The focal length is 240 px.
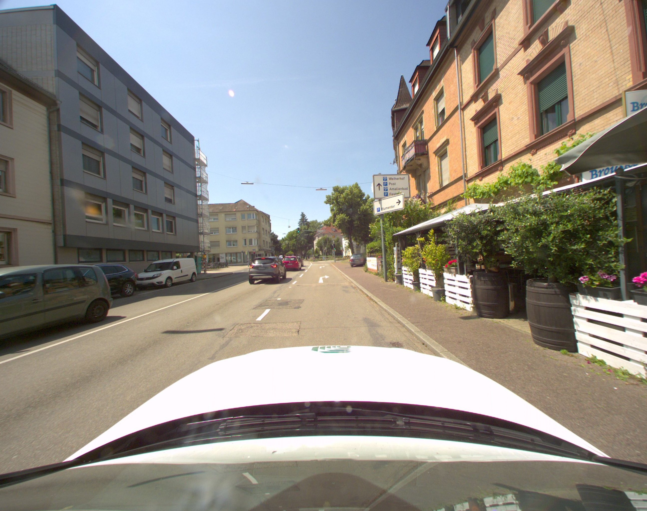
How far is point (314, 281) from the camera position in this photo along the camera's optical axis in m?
14.6

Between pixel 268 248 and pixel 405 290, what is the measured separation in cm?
5836

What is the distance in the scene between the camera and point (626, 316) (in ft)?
8.64

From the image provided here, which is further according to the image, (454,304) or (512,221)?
(454,304)

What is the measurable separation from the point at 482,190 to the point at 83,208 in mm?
19916

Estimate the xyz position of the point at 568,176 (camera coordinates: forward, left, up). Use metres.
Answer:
(3.43, -3.41, 1.09)

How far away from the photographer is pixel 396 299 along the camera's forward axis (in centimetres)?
773

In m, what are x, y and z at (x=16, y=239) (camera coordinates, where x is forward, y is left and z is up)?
(10.60, 13.65, 0.62)

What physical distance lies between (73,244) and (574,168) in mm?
19159

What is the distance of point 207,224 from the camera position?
2773 centimetres

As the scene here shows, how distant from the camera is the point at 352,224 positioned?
3723 cm

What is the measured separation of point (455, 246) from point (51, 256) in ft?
58.1

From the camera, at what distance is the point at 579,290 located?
3.06 m

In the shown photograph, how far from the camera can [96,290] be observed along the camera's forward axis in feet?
21.3

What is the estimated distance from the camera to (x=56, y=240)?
1225 centimetres

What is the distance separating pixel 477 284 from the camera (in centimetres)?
510

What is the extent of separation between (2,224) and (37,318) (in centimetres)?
949

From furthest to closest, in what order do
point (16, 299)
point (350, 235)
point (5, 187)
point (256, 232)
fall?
point (256, 232), point (350, 235), point (5, 187), point (16, 299)

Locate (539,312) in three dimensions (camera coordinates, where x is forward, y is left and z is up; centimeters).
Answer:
(346, -302, -83)

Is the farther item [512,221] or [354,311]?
[354,311]

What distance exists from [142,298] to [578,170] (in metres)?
14.1

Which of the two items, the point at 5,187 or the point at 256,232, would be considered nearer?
the point at 5,187

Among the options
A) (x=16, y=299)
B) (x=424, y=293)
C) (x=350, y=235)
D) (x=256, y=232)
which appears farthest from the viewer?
(x=256, y=232)
